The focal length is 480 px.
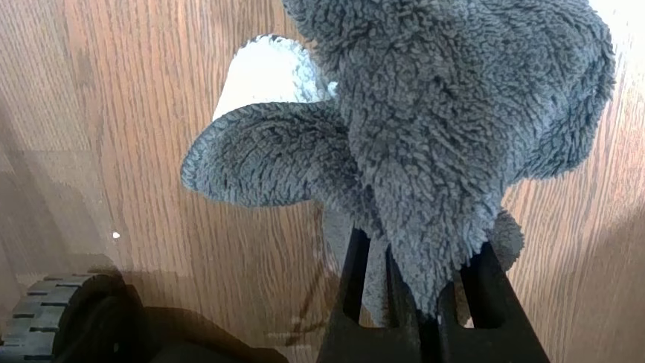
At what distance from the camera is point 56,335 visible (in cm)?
43.6

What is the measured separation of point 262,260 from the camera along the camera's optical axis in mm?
517

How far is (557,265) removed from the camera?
0.483 meters

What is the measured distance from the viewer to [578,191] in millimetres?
448

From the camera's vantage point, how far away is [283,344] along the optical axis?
0.558 metres

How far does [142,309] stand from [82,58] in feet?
0.912

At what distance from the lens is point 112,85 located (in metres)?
0.462

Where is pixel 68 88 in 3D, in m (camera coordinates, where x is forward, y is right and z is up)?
(0.469, -0.236, 0.087)

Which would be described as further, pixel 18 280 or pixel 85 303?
pixel 18 280

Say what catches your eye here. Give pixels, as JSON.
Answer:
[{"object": "cloth", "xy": [430, 90]}]

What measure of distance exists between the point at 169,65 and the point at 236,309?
0.271 m

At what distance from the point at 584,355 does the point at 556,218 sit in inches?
7.61

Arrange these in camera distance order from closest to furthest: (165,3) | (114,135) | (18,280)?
(165,3) < (114,135) < (18,280)

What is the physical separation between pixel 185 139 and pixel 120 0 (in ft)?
0.428

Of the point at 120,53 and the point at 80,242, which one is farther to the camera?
the point at 80,242

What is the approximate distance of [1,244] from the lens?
0.549 m

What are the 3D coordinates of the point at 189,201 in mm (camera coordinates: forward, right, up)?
(500, -136, -20)

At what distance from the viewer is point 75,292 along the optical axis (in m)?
0.466
